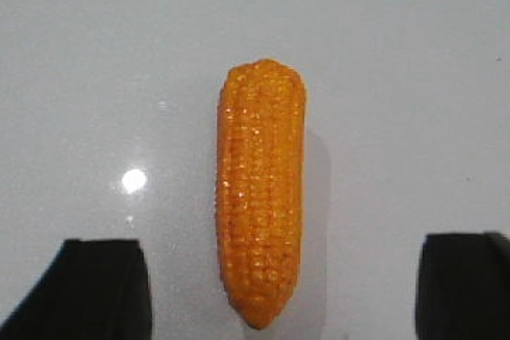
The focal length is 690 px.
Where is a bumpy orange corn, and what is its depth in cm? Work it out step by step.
Position in the image: (262, 96)
Edges: (254, 326), (263, 60)
Span in pixels = sqrt((263 - 254)^2 + (326 - 60)^2) = 266 px
Real span ≈ 13.1 cm
Depth = focal length * real span / span in pixels = 690 * 13.1 / 266 = 34.0 cm
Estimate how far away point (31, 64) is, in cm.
41.8
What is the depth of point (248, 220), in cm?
30.9
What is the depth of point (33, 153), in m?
0.381
